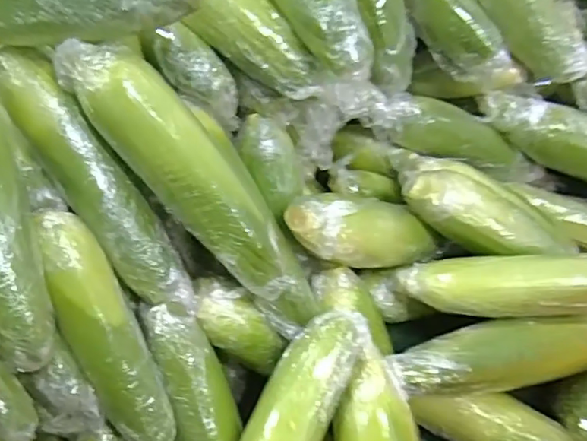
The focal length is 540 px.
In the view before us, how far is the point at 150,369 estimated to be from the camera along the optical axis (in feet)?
1.261

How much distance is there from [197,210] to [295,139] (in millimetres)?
155

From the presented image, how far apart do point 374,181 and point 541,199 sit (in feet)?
0.569

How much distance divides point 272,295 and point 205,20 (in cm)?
21.9

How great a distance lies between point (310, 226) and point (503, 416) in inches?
8.91

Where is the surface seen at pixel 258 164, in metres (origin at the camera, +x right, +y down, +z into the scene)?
(-0.031, -0.048, 0.464)

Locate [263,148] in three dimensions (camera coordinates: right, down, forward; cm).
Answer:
(-2.7, -6.1, 46.1)

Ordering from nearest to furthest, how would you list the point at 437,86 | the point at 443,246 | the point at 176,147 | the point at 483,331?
the point at 176,147, the point at 483,331, the point at 443,246, the point at 437,86

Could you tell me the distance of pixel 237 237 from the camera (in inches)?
15.21

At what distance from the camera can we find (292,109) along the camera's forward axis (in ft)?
1.573

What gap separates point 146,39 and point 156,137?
109 millimetres

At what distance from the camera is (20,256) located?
0.325 m

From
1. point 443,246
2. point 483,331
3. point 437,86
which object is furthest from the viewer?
point 437,86

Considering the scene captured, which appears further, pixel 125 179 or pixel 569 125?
pixel 569 125

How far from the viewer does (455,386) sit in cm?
44.6

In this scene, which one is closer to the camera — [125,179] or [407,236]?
[125,179]

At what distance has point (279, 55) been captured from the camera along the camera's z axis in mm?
426

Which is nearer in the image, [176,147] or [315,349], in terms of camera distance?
[176,147]

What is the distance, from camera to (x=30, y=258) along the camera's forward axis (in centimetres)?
33.3

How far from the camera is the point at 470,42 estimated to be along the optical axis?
538 mm

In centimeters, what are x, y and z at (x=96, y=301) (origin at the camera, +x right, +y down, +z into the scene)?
(-14.1, 5.8, 37.0)

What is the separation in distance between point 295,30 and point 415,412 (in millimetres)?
335

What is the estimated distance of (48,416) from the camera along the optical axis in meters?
0.383
